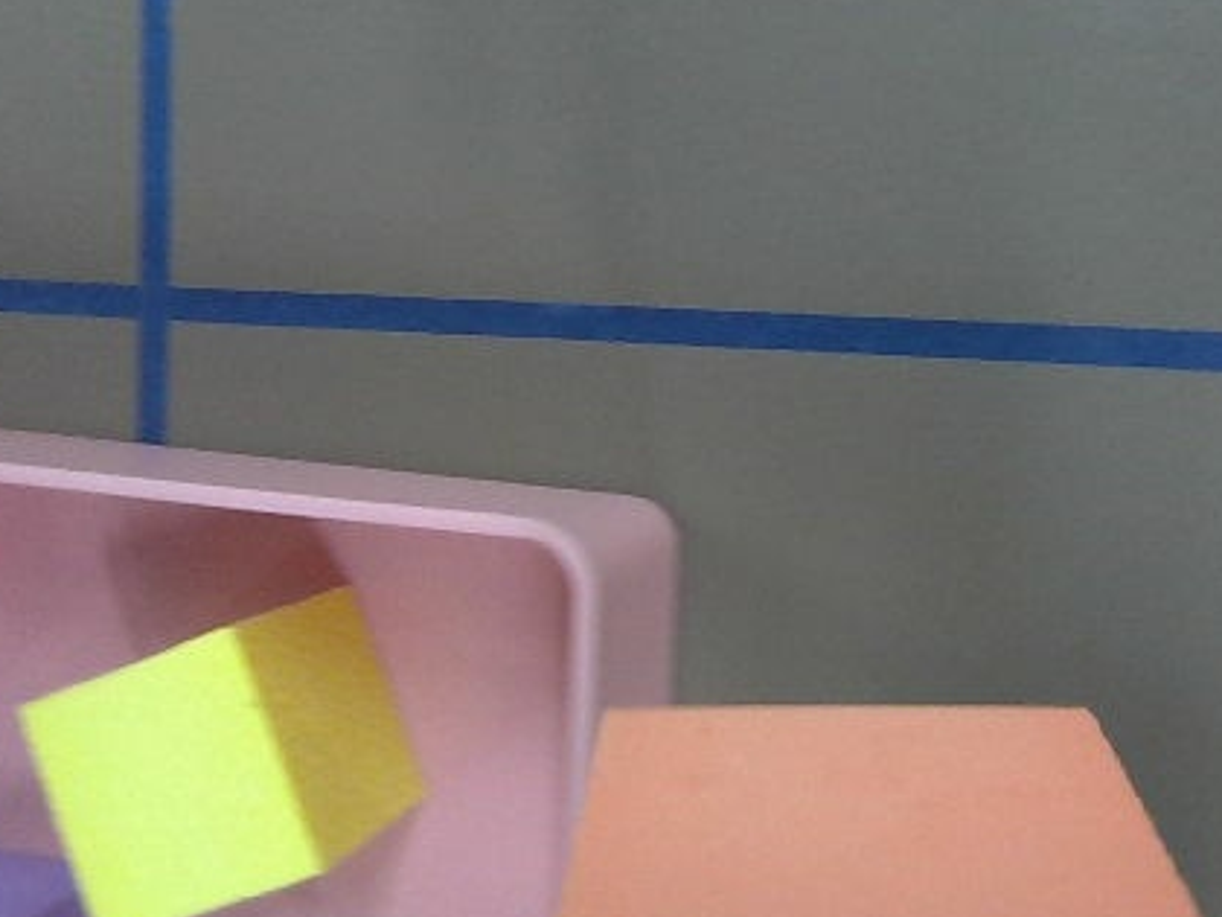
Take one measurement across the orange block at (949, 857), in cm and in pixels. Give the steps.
Physical size ≈ 6.8 cm
Opposite edges: (574, 857), (1168, 857)
Size in pixels = 1168 - 574 = 594 px
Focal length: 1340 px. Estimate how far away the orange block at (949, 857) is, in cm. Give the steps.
Depth = focal length · physical size / size in pixels = 1340 · 6.8 / 594 = 15.3 cm
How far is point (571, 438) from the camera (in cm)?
36.2
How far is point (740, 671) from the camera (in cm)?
35.2
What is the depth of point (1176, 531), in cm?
33.1
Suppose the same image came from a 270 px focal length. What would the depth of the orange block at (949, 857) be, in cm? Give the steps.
Depth = focal length · physical size / size in pixels = 270 · 6.8 / 594 = 3.1 cm
